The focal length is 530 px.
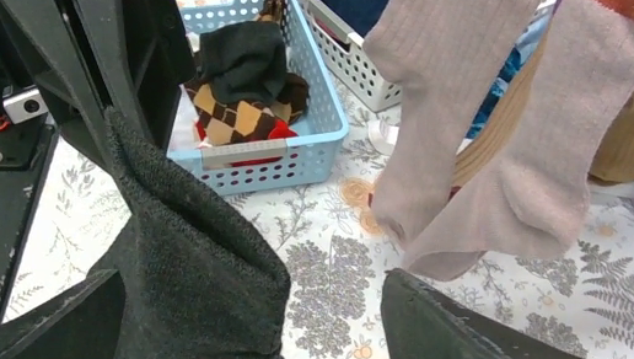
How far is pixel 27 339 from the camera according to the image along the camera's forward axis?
8.6cm

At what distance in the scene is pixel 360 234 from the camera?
1.803ft

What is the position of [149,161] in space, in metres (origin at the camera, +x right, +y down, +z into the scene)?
(-0.046, -0.005, 0.143)

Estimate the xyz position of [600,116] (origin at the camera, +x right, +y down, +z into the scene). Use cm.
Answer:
(10.2, -2.2, 20.7)

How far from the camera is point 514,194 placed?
25.4cm

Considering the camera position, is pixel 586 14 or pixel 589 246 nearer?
pixel 586 14

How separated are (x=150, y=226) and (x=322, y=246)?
0.40 meters

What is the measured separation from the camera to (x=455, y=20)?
30.2cm

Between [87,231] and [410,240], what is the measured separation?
0.32 m

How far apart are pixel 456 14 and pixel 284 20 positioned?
41.5 centimetres

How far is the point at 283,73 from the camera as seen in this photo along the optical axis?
60.7 cm

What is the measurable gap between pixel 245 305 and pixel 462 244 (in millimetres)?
173

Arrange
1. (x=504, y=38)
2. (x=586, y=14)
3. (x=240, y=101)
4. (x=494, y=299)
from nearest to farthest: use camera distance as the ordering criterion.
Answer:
(x=586, y=14) → (x=504, y=38) → (x=494, y=299) → (x=240, y=101)

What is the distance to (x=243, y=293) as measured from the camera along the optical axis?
0.14m

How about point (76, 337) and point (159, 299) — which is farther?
point (159, 299)

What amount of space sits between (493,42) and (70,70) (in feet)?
0.70

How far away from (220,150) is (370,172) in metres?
0.19

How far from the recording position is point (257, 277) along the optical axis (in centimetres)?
14.2

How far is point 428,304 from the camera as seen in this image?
0.11m

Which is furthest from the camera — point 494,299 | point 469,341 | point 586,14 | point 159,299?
point 494,299

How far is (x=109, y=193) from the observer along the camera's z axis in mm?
540

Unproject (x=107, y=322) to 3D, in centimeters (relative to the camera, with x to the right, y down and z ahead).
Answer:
(-5.3, 3.6, 12.7)
